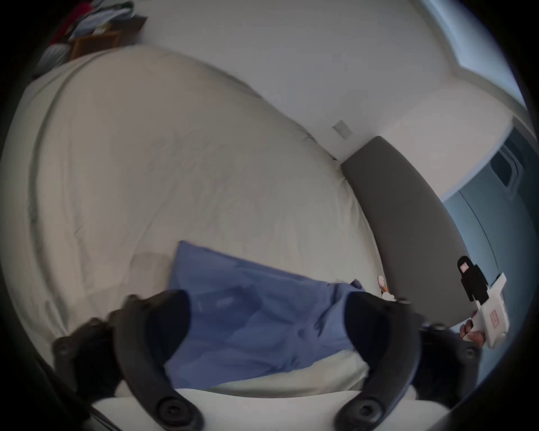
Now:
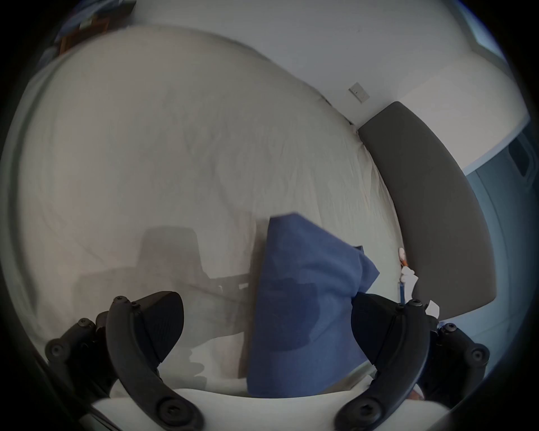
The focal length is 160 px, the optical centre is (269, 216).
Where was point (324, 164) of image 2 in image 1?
[306, 207]
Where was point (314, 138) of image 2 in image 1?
[298, 182]
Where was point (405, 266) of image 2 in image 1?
[385, 292]
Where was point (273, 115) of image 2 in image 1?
[263, 164]
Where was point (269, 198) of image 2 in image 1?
[259, 244]
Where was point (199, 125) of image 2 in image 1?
[203, 178]
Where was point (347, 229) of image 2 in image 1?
[325, 264]
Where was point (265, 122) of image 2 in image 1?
[256, 172]
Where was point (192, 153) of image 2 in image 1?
[200, 206]
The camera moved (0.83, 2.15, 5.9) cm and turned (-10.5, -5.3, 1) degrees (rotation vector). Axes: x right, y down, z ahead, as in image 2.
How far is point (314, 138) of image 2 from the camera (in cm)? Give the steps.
In image 1: (298, 182)
Lens distortion: too large to triangulate
Estimated depth ~ 40.1 cm
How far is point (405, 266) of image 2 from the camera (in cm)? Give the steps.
In image 1: (385, 292)
Lens distortion: too large to triangulate
Estimated depth ~ 52.0 cm
